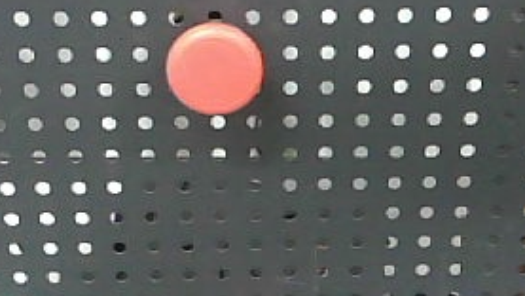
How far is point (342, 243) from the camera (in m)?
0.43
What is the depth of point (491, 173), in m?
0.42
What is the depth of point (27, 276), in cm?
43.6
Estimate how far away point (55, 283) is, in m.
0.44
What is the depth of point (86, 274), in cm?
43.6
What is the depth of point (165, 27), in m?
0.39
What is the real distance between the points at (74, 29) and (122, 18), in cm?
2.0
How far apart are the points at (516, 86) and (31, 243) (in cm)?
22.9
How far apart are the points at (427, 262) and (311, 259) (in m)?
0.06
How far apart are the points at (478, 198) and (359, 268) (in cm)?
6.5
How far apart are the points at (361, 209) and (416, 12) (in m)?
0.10
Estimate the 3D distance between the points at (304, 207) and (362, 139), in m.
0.04
